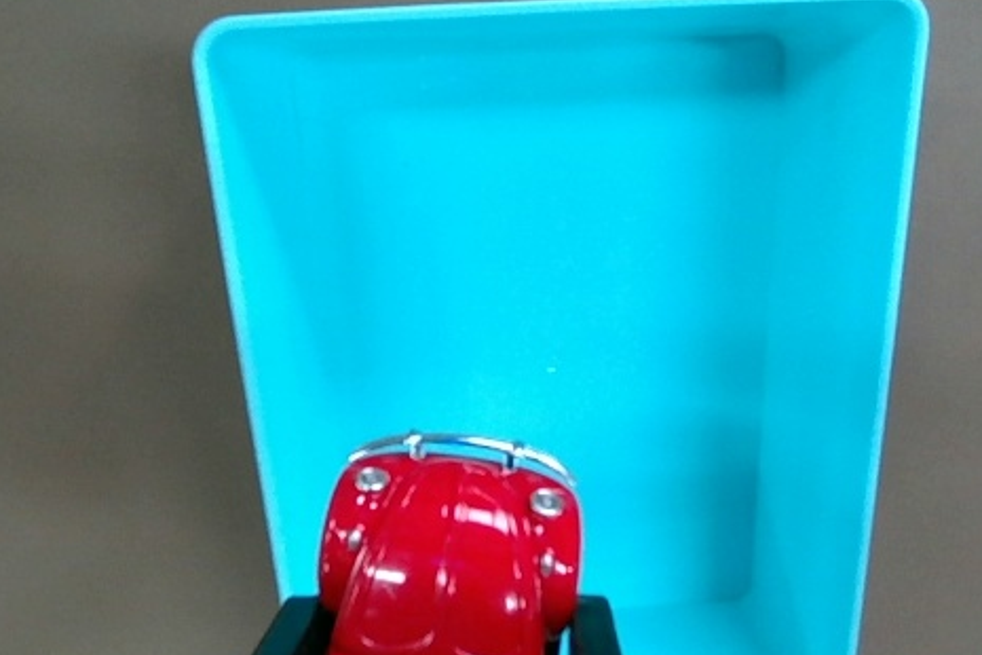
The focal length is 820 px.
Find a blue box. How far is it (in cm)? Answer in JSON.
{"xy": [586, 229], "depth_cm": 38.7}
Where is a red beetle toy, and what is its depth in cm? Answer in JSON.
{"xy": [452, 531], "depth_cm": 13.5}
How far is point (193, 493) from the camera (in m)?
0.426
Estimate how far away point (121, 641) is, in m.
0.454
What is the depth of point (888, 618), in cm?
47.5
